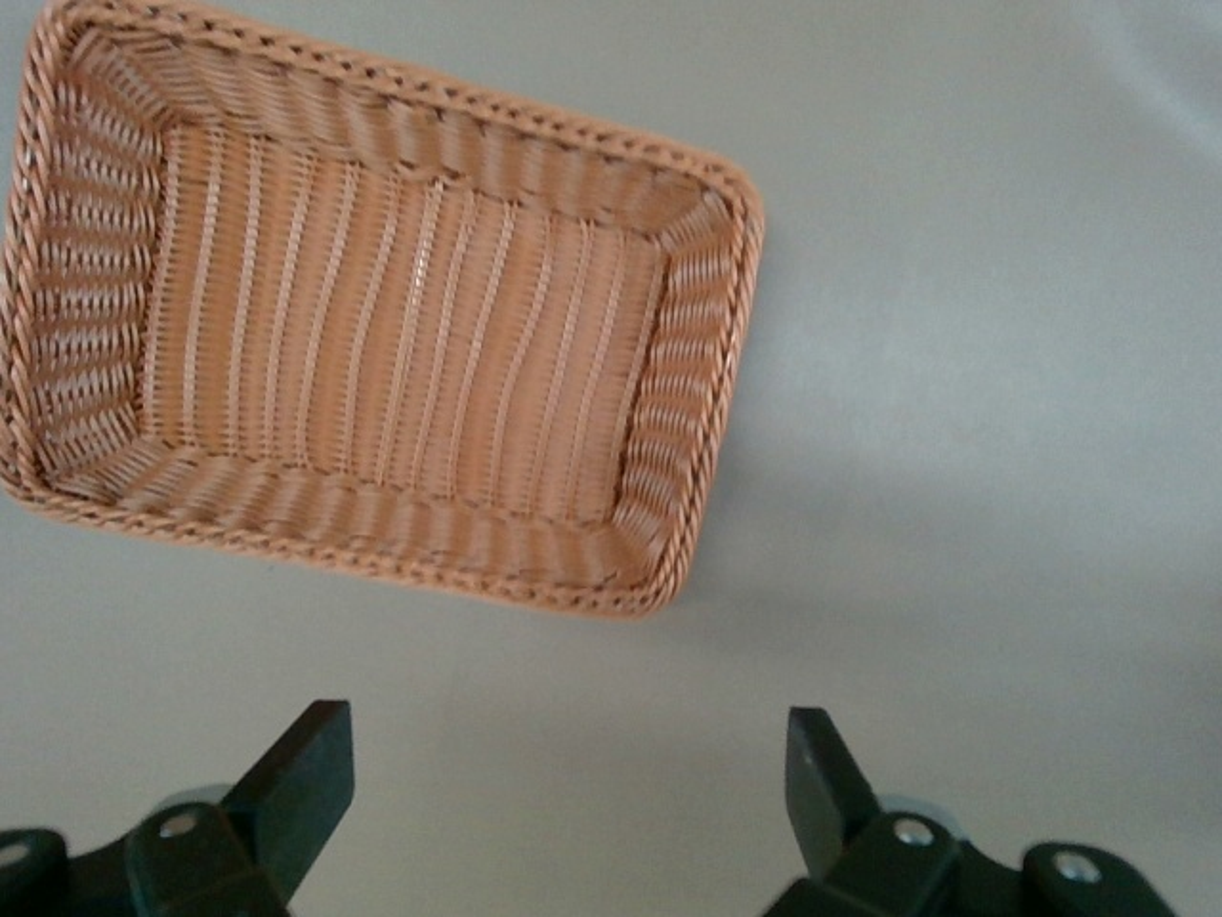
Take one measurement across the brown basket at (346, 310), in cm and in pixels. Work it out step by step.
Physical size ~ 24.5 cm
Opposite edges: (316, 563), (410, 68)
Apparent size = sqrt((410 - 316)**2 + (563 - 68)**2) = 504 px
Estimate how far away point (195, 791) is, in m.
0.433
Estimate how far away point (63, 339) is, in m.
0.358
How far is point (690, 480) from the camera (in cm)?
39.4
